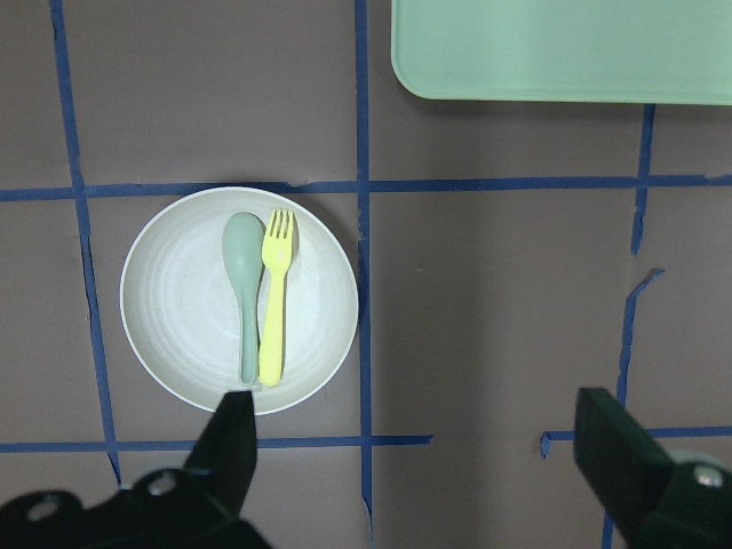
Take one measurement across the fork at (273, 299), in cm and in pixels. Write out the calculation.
Actual size: about 15.5 cm
Endpoints: (267, 384), (280, 209)
Size in pixels = sqrt((280 - 267)^2 + (384 - 209)^2) = 175 px
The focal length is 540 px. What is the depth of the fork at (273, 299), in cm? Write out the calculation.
Distance from the camera = focal length * actual size / size in pixels = 540 * 15.5 / 175 = 47.8 cm
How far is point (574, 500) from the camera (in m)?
0.53
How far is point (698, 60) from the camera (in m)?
0.43
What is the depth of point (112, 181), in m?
0.45
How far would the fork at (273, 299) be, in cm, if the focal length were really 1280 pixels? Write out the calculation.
Distance from the camera = focal length * actual size / size in pixels = 1280 * 15.5 / 175 = 113.4 cm
